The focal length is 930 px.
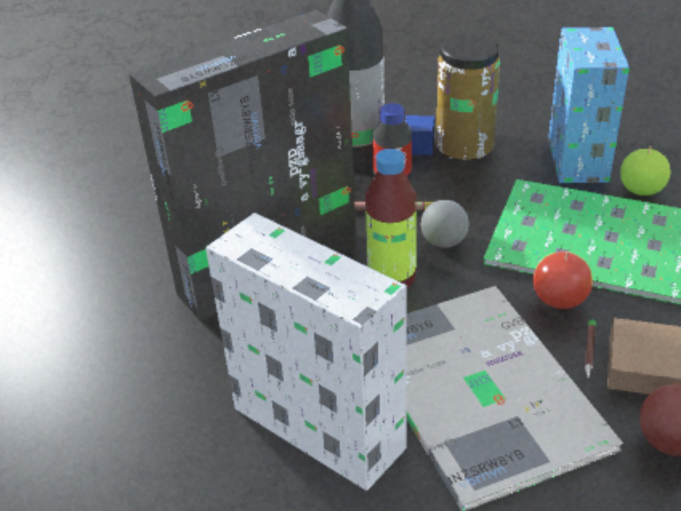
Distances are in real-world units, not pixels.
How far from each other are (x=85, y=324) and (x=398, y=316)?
43.4cm

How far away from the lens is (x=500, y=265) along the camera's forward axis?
1085mm

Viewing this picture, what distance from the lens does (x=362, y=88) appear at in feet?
3.85

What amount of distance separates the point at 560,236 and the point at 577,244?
0.080ft

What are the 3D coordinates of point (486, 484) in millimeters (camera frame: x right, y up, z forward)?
(132, -208, 836)

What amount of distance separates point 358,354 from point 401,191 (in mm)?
291

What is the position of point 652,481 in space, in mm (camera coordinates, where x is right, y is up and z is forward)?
(288, -208, 843)

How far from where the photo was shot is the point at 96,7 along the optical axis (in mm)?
1686

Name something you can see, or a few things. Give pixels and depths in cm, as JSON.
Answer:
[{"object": "jar", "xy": [467, 96], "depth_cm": 119.3}, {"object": "book", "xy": [494, 401], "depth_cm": 91.3}, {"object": "bottle", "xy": [391, 220], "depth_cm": 99.7}, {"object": "cube", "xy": [422, 133], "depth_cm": 125.4}]

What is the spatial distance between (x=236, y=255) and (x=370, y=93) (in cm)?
45.9

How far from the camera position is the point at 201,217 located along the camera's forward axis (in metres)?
0.96

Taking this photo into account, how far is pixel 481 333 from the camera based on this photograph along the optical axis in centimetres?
98.7

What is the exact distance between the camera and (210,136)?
918mm

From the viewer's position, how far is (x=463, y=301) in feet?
3.37

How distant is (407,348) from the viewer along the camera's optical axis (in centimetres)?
97.5
